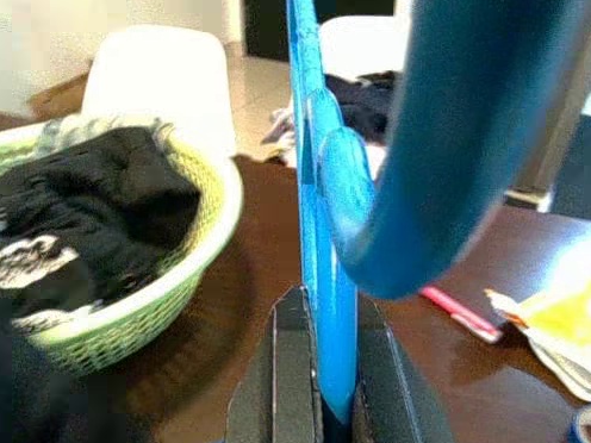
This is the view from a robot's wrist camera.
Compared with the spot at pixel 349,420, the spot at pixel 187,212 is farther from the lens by thirty-five centimetres.
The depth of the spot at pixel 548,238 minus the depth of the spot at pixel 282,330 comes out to forty-one centimetres.
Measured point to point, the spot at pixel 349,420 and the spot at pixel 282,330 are two centimetres apart.
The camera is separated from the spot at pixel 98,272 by thirty-seven centimetres.
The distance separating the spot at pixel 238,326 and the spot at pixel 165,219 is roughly eleven centimetres.
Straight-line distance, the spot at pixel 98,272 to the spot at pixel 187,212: nine centimetres.
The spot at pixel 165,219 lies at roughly forty-two centimetres from the camera.
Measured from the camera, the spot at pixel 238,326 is forty centimetres away.
